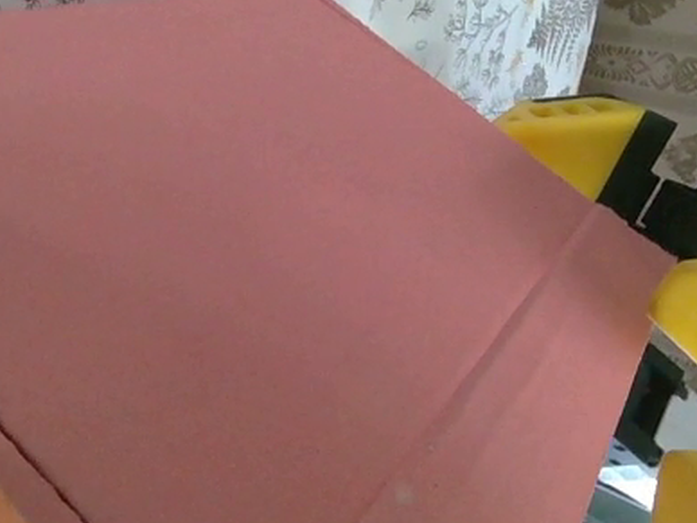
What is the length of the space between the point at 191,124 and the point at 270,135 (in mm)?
20

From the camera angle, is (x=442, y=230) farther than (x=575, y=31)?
No

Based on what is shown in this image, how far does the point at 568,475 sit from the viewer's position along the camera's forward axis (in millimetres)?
124

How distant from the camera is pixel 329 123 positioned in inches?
7.11

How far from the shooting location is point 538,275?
170 mm

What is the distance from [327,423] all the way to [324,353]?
1.4cm

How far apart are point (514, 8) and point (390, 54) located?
0.829ft

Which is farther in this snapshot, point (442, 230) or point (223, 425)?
point (442, 230)

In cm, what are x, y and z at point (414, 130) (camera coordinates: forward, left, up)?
(20.0, -1.8, 3.7)

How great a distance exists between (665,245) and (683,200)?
1.7 cm

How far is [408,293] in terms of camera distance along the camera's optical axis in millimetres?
140

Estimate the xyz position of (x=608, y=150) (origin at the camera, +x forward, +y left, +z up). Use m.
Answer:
(0.260, -0.093, 0.040)

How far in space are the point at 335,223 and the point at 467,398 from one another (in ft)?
0.147

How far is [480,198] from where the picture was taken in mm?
187

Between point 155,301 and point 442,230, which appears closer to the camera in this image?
point 155,301

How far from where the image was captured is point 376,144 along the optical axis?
18.3 cm

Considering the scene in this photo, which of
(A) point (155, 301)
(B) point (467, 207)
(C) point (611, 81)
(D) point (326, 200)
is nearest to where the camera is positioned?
(A) point (155, 301)

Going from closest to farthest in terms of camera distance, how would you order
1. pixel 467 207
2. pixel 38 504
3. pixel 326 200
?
pixel 38 504, pixel 326 200, pixel 467 207

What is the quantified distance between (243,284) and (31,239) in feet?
0.116

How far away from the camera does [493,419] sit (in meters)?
0.124

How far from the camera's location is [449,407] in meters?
0.121

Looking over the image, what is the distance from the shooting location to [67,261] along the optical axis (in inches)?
4.15

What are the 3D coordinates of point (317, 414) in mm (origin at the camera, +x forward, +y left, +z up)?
(106, 5, -23)
